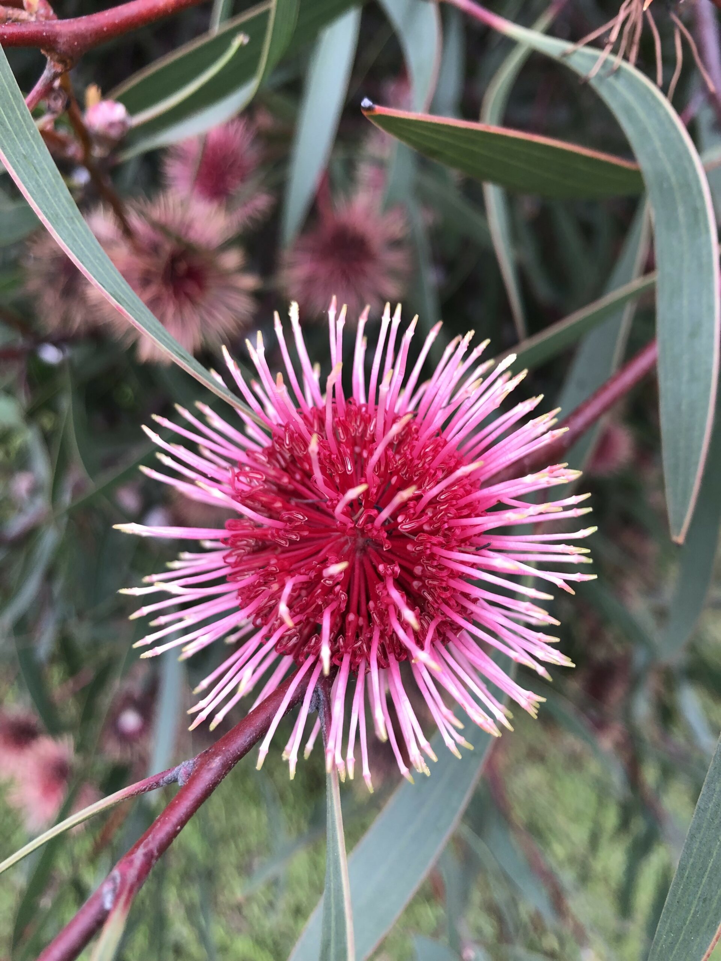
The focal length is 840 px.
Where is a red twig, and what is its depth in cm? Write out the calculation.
Position in the image: (586, 413)
Edge pixels: (494, 482), (658, 350)
Span in pixels = √((658 - 494)² + (482 - 350)²) = 211 px
Physical span ≈ 3.2 cm
Distance from the camera = focal length · physical span / span in pixels = 840 · 3.2 / 211 = 12.7 cm
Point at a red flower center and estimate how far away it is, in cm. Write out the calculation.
Position in the image: (347, 533)
Edge pixels: (301, 662), (374, 414)
Span in pixels = √((374 - 301)² + (662 - 414)²) = 259 px
Physical span ≈ 3.2 cm
Distance from the camera = focal length · physical span / span in pixels = 840 · 3.2 / 259 = 10.4 cm
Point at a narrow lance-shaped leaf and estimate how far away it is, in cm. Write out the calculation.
Position in the image: (510, 156)
Edge pixels: (364, 113), (641, 189)
Span in pixels = √((641 - 364)² + (189 - 113)²) = 287 px
Physical span ≈ 4.4 cm
Distance from the camera = focal length · physical span / span in pixels = 840 · 4.4 / 287 = 12.9 cm
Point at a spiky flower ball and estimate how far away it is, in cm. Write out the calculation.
Position in the image: (365, 540)
Edge pixels: (292, 771), (438, 325)
Span in pixels = √((438 - 292)² + (771 - 325)²) = 469 px
Physical span ≈ 5.9 cm
Distance from the camera = focal length · physical span / span in pixels = 840 · 5.9 / 469 = 10.6 cm
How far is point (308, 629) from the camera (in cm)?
10.5
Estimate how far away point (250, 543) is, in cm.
10.8
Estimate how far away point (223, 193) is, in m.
0.18
